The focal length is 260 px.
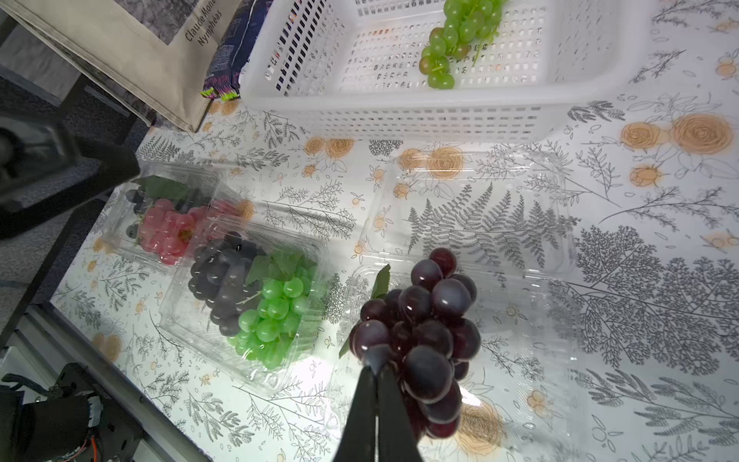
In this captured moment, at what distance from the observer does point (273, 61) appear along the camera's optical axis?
0.998ft

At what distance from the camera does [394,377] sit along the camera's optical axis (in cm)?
8.6

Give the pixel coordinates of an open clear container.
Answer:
[520,304]

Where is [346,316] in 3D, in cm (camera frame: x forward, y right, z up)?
(27.8, -2.8, -8.4)

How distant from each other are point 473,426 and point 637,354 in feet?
0.441

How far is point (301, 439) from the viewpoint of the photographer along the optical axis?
0.254m

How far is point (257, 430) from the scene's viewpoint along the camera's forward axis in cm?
27.1

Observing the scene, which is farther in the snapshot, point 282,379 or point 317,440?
point 317,440

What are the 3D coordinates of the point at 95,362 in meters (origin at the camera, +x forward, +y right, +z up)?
(0.379, -0.408, -0.178)

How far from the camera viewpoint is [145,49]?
1.371 feet

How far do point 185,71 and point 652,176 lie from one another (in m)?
0.659

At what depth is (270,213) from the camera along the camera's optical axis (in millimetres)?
358

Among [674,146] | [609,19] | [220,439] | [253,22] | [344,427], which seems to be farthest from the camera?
[253,22]

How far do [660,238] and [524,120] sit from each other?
142 millimetres

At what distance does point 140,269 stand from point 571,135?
23.84 inches

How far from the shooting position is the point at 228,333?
0.248 metres

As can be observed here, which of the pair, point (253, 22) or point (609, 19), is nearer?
point (609, 19)

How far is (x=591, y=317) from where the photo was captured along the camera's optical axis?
211 mm
